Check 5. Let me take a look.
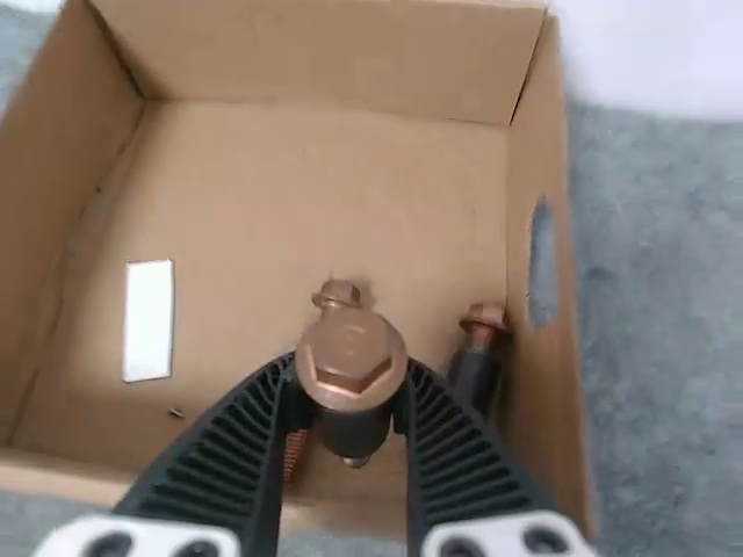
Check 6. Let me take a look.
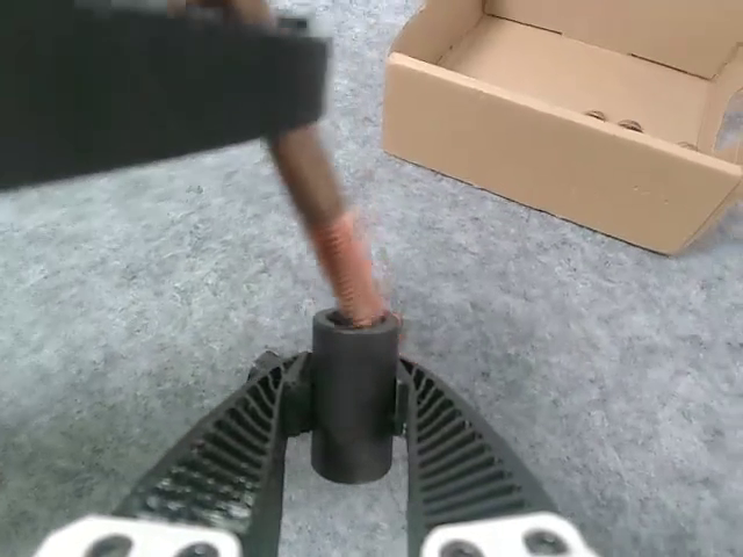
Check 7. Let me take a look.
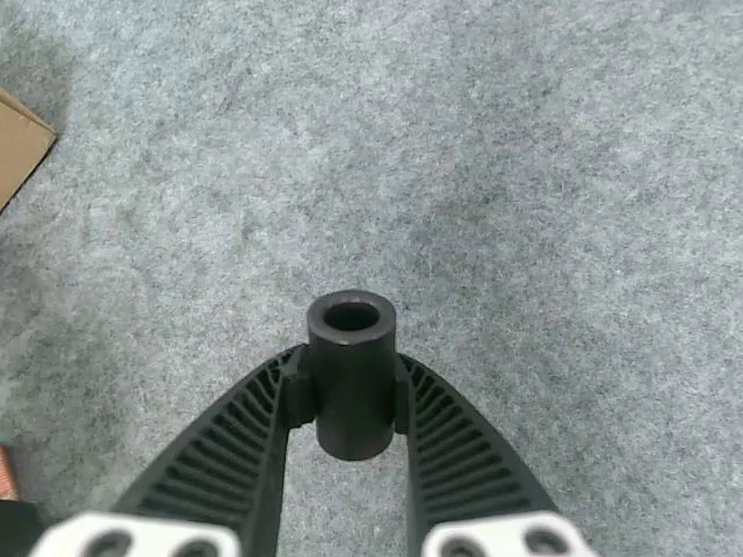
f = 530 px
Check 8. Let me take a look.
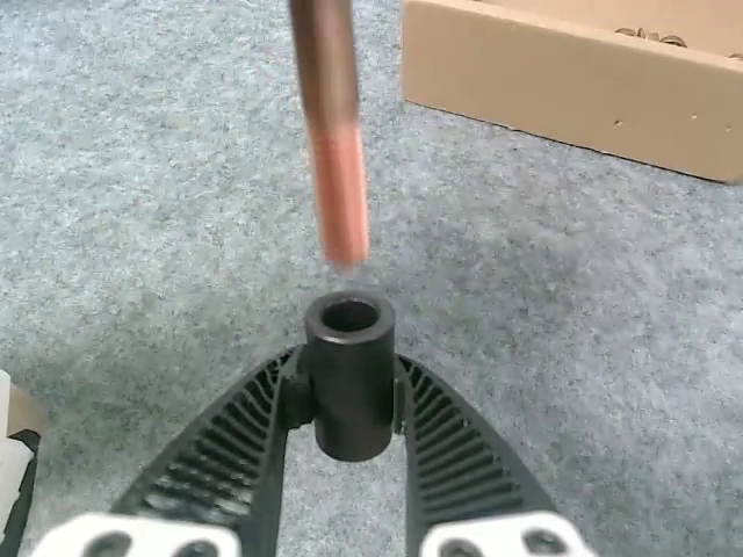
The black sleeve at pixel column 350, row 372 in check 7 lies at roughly 11.5 centimetres from the camera.
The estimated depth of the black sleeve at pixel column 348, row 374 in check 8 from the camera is 11.5 centimetres.
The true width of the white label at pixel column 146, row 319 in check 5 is 2.1 centimetres.
